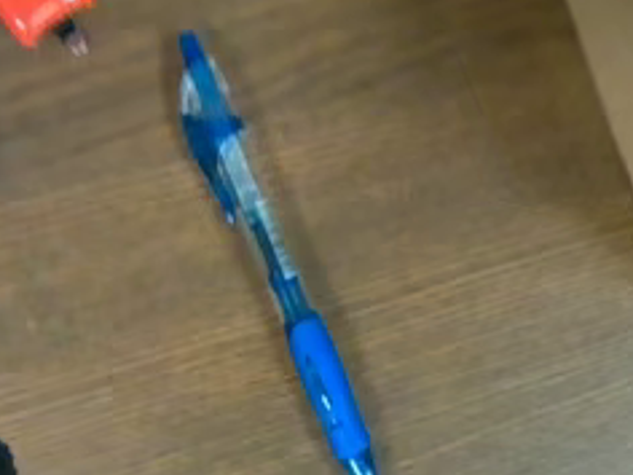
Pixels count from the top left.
Query: For this image, determine the depth of the spot at pixel column 588, row 46. (Unit: centimeters) Answer in JSON.
Result: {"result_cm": 26.4}
Query: is the spot at pixel column 476, row 414 closer than 60 cm to the camera
Answer in JSON.
Result: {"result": true}
Query: Straight-line distance, the spot at pixel column 41, row 315 to the spot at pixel column 470, row 89 in centimeters? Answer in JSON.
Result: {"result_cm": 14.0}
Query: What depth does the camera see the spot at pixel column 631, row 162 at in centimeters? Answer in JSON.
Result: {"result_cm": 26.3}
